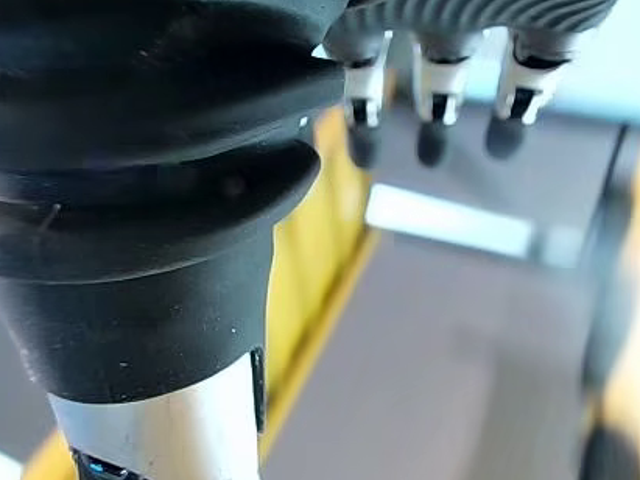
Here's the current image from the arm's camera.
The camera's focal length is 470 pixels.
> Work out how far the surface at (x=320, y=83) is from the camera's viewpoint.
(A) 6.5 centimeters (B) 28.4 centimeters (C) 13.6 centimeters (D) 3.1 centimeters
A
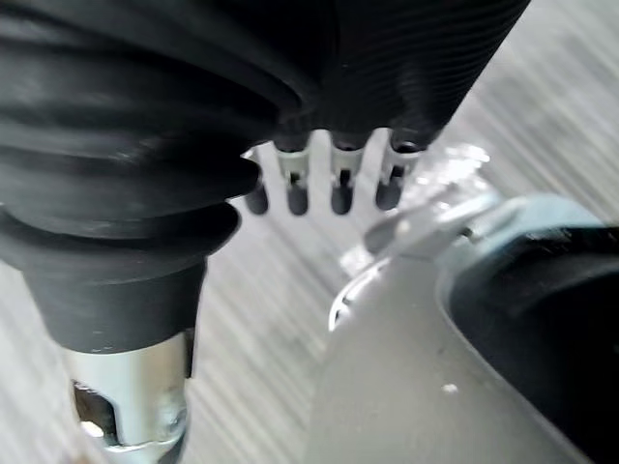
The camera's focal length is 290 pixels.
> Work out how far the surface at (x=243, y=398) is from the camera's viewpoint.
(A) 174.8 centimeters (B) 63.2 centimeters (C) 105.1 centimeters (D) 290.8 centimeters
B
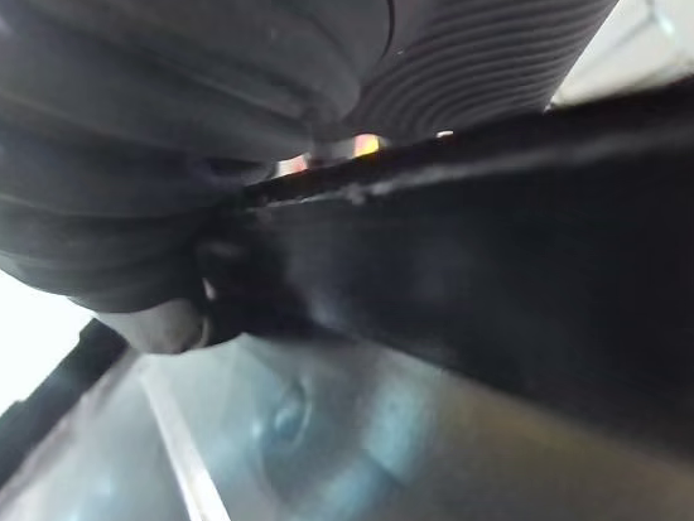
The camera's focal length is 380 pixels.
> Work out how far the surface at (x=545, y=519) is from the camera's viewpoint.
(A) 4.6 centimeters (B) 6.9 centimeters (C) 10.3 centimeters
A
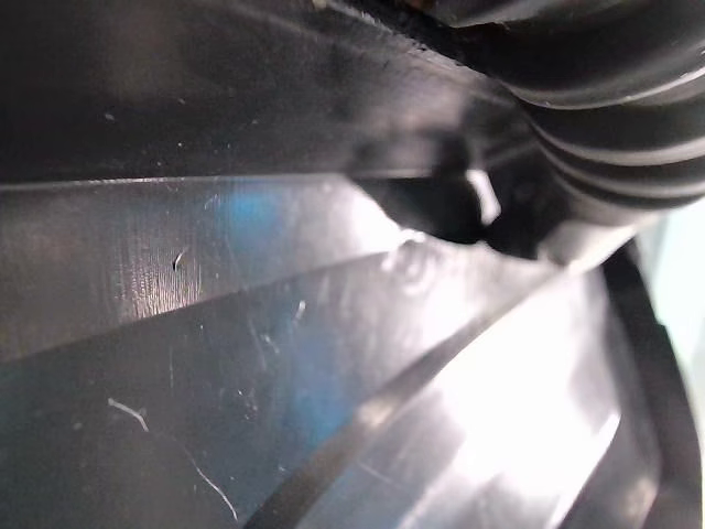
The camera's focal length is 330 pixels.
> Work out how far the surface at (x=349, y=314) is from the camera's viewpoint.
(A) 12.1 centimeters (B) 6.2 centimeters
A
